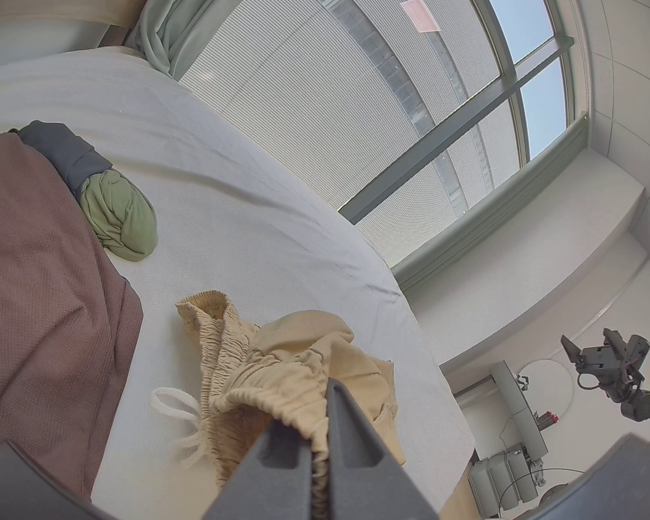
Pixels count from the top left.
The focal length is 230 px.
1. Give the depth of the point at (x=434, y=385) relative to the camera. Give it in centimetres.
About 80.0 cm from the camera.
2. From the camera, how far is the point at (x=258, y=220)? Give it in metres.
It's 0.539 m away.
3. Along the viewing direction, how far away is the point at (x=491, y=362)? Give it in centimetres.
The camera is 181.5 cm from the point at (x=491, y=362).
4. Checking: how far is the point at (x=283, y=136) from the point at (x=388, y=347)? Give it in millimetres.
~1159 mm
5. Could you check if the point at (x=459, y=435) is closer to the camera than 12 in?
No.
